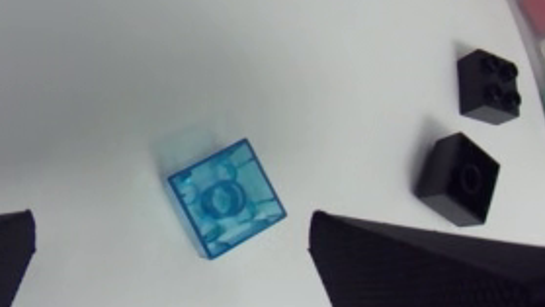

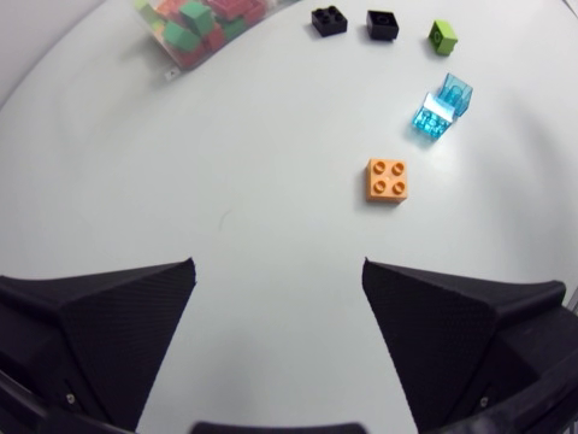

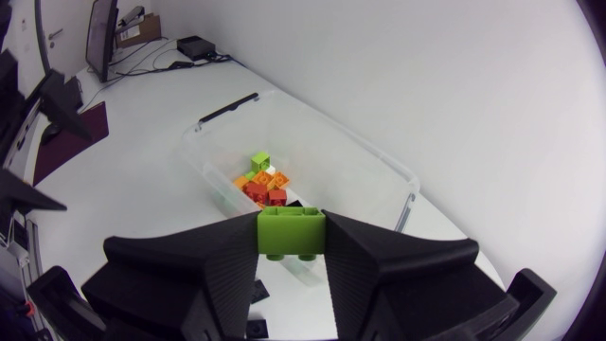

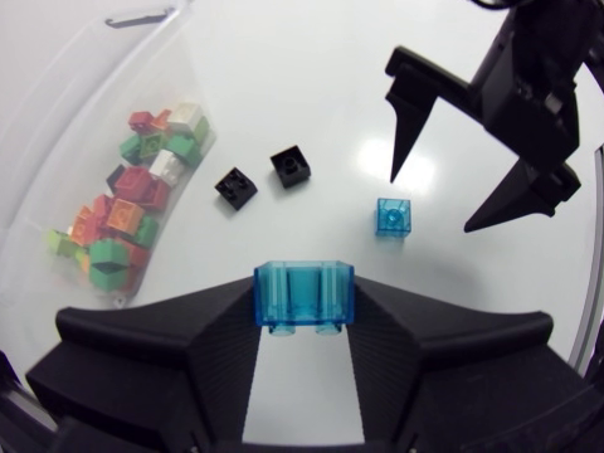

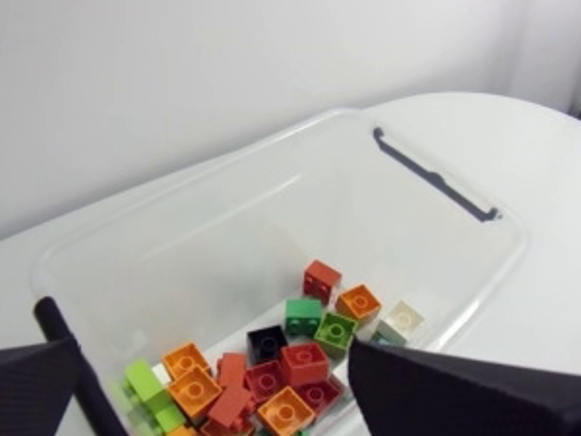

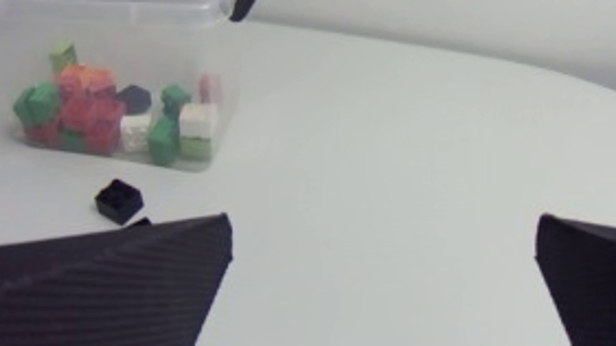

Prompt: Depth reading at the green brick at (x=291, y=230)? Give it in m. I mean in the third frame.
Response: 0.093 metres

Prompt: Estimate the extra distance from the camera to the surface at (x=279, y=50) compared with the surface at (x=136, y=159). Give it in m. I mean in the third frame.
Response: 0.225 metres

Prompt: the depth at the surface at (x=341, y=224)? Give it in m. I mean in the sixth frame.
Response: 0.436 metres

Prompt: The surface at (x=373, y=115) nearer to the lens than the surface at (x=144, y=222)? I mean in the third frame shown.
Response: no

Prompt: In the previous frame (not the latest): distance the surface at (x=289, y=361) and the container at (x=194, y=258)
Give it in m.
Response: 0.112 metres

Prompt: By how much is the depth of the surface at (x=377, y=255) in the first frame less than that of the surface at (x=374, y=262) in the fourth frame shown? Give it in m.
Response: 0.182 metres

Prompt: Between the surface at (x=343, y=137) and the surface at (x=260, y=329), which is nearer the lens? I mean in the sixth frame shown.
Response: the surface at (x=260, y=329)

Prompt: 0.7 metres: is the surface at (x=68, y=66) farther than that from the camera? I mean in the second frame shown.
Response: no

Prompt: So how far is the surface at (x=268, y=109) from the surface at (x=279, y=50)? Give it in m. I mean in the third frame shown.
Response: 0.388 metres

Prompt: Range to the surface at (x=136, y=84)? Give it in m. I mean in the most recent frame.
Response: 0.419 metres

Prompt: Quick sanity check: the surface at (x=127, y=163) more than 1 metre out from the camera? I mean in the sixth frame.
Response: no

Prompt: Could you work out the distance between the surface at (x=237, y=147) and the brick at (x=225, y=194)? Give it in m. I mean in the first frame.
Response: 0.017 metres

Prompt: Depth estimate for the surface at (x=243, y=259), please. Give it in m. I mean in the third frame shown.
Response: 0.069 metres

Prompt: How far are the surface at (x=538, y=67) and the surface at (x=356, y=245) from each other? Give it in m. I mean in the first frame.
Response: 0.240 metres

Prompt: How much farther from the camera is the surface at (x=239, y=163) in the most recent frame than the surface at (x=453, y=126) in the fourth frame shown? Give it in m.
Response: 0.198 metres

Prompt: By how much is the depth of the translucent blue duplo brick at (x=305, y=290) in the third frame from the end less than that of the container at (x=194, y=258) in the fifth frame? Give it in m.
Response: 0.222 metres

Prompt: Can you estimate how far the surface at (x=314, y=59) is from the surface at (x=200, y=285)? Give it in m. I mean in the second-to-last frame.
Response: 0.401 metres

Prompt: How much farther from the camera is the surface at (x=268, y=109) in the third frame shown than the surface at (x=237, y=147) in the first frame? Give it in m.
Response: 0.205 metres

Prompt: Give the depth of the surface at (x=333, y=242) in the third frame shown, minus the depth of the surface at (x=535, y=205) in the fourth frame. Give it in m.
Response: -0.070 metres

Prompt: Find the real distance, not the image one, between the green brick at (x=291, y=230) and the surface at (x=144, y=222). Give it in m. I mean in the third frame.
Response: 0.375 metres

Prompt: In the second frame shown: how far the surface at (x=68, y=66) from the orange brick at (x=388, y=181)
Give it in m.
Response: 0.532 metres

